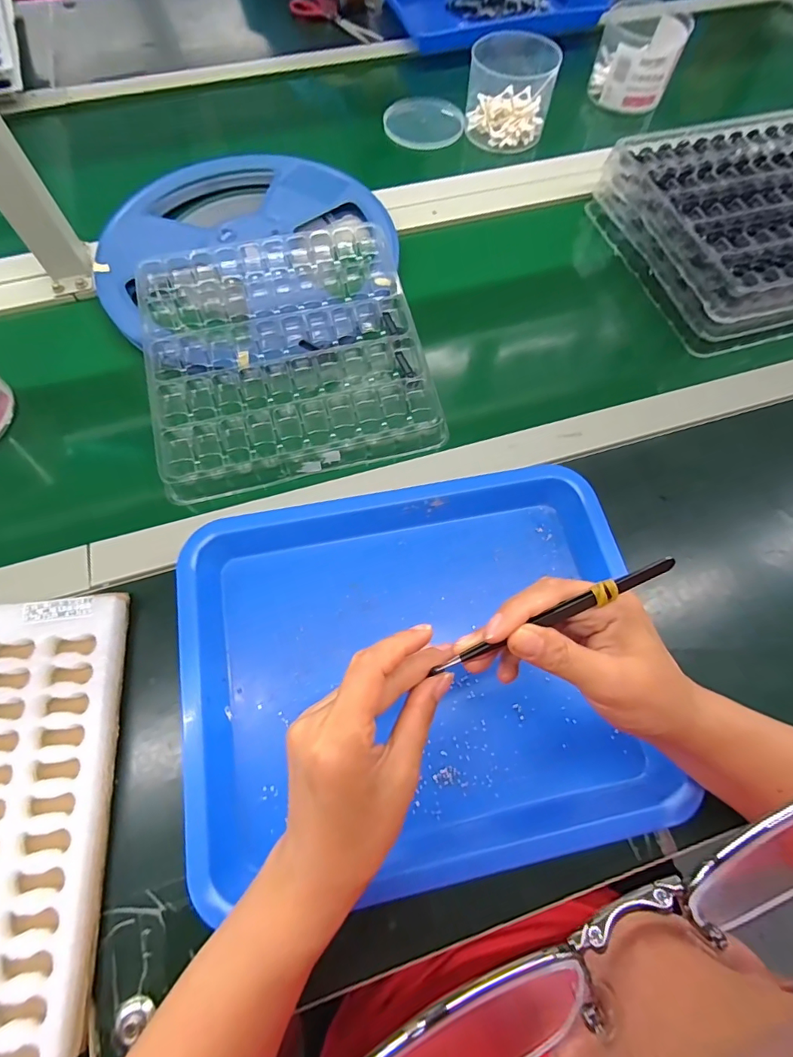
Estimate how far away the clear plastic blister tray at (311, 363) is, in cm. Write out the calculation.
Opposite edges: (146, 389), (416, 330)
Actual span ≈ 26.4 cm
Apparent span = √((416 − 146)² + (389 − 330)²) = 276 px
Focal length ≈ 460 px
Distance = focal length × actual span ÷ apparent span = 460 × 26.4 ÷ 276 = 44.0 cm
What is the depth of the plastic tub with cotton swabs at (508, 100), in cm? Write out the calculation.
Opposite edges: (514, 31), (514, 154)
Actual span ≈ 16.0 cm
Apparent span = 154 − 31 = 123 px
Distance = focal length × actual span ÷ apparent span = 460 × 16.0 ÷ 123 = 59.8 cm
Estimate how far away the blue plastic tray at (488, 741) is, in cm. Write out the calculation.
Opposite edges: (187, 878), (704, 792)
Actual span ≈ 38.3 cm
Apparent span = √((704 − 187)² + (878 − 792)²) = 524 px
Distance = focal length × actual span ÷ apparent span = 460 × 38.3 ÷ 524 = 33.6 cm
